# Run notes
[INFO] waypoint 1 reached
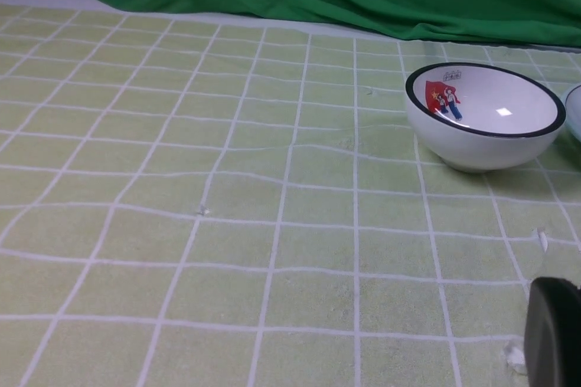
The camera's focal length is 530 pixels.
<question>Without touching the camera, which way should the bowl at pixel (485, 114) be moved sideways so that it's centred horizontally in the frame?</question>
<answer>Left</answer>
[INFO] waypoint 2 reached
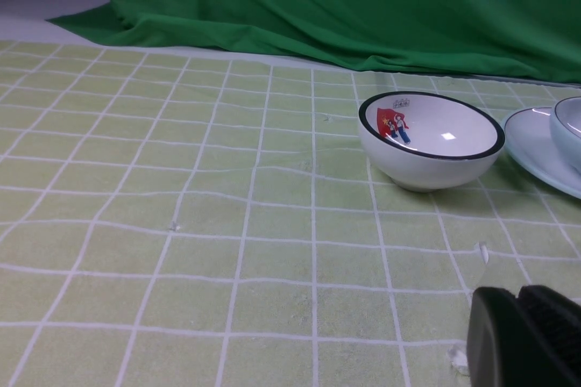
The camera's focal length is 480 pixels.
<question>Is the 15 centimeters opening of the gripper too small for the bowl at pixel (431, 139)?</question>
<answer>No</answer>
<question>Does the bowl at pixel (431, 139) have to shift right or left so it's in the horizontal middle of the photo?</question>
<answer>Left</answer>
